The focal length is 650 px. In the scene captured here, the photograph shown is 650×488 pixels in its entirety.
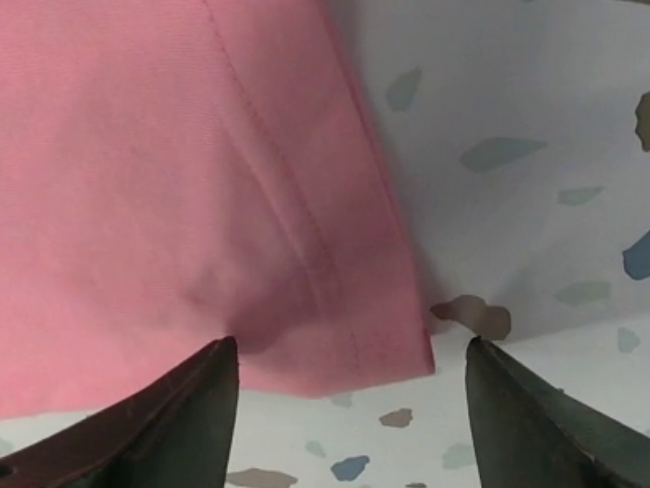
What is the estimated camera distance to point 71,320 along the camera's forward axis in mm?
165

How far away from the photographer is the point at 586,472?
7.2cm

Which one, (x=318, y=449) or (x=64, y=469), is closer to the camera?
(x=64, y=469)

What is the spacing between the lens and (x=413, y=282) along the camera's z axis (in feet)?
0.46

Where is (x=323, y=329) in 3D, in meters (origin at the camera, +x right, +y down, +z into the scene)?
(0.000, 0.021, 0.154)

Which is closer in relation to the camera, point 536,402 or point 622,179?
point 536,402

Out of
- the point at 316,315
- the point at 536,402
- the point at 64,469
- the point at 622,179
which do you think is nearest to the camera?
the point at 64,469

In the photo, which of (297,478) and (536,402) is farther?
(297,478)

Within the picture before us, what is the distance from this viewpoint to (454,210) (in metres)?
0.13

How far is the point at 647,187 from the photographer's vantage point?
0.396ft

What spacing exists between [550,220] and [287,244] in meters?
0.06

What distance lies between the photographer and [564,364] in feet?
0.50

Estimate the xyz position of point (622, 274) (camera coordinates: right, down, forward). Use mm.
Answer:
(64, 6, 134)

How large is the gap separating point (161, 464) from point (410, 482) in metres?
0.12

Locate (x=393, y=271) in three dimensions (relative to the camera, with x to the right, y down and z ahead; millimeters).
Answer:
(15, 6, 140)

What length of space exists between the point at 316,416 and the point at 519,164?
0.09 m

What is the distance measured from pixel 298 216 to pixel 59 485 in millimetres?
78

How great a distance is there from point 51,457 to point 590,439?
71 mm

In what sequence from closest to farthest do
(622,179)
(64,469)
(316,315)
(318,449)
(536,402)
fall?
1. (64,469)
2. (536,402)
3. (622,179)
4. (316,315)
5. (318,449)

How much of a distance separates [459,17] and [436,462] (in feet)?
0.42

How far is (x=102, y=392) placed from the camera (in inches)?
7.16

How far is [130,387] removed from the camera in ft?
0.59

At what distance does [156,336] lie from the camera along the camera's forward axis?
165mm
